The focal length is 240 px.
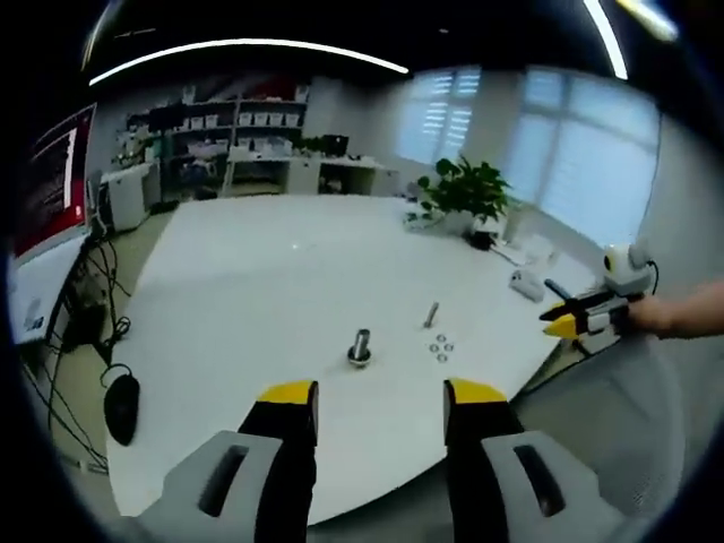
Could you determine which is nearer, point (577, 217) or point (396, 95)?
point (577, 217)

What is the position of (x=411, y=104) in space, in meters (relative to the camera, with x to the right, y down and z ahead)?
(0.606, -3.238, 3.651)

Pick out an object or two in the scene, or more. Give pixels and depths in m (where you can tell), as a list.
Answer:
- bolt (360, 347): 0.338 m
- washers (433, 347): 0.419 m
- stud (430, 313)

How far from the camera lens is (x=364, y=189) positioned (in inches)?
146.01

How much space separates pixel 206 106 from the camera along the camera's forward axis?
126.09 inches

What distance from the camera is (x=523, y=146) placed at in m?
2.136

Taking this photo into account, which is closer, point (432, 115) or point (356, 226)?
point (356, 226)

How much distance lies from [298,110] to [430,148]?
3.346 m

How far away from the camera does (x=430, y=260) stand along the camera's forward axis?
74.5cm

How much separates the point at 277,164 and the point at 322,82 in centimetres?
238.5

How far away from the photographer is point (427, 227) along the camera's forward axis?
3.265 feet

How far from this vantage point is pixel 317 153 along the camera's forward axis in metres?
3.198

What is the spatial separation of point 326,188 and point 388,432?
4.324 meters

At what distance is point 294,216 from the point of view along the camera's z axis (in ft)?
2.791

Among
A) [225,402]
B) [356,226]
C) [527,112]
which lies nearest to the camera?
[225,402]

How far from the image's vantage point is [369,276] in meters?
0.586

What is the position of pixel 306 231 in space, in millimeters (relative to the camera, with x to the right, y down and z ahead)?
(-240, -148, 754)

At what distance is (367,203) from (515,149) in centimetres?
227.2
